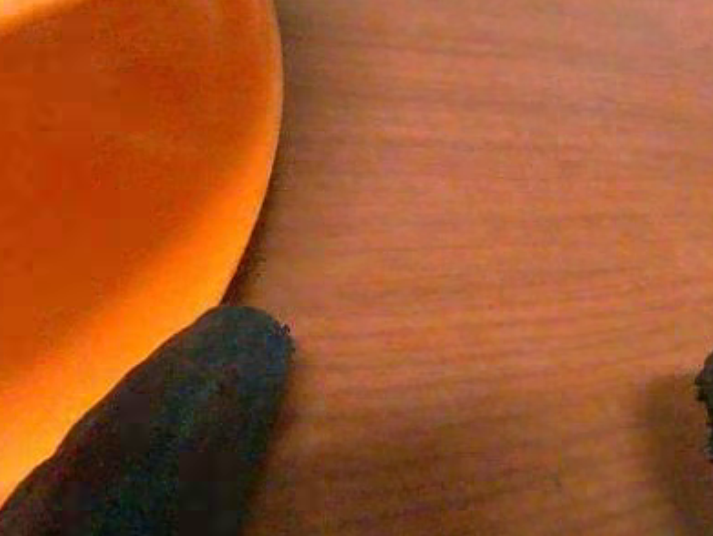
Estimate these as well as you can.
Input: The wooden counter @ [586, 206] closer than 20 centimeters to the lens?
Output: yes
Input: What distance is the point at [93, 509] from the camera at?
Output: 6.3 centimeters
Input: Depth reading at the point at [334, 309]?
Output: 12.1 centimeters
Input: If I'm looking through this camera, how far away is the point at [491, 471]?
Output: 10.7 centimeters
